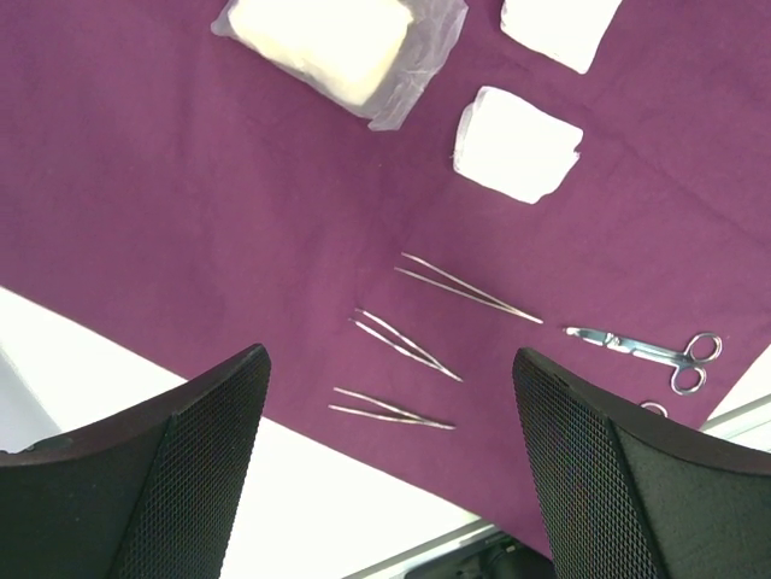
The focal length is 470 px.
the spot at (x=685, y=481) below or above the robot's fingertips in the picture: Below.
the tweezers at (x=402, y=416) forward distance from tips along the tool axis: 8.5 centimetres.
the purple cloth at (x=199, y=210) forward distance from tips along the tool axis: 16.2 centimetres.
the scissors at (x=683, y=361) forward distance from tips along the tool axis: 12.2 centimetres.
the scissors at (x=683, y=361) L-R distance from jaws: 23.3 centimetres to the right.
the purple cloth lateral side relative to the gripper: Left.
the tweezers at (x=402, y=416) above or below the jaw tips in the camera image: Below.
